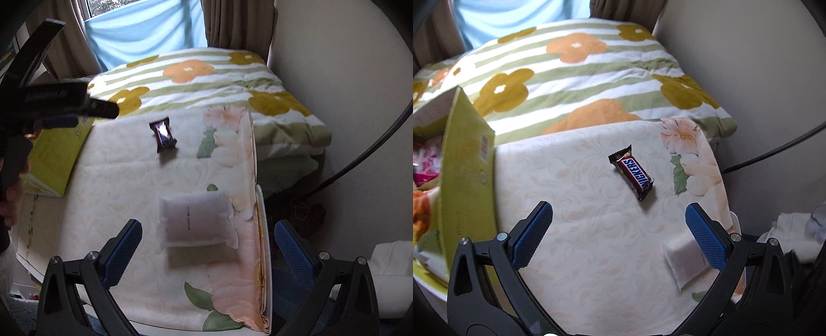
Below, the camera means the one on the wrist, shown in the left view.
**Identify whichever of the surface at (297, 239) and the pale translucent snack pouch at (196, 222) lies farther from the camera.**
pale translucent snack pouch at (196, 222)

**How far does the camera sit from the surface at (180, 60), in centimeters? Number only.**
78.2

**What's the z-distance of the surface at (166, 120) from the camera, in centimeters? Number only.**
27.8

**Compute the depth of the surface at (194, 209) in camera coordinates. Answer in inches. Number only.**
7.1

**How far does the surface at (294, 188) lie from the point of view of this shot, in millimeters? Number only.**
629

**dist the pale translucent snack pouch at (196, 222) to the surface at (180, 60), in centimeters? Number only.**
99.5

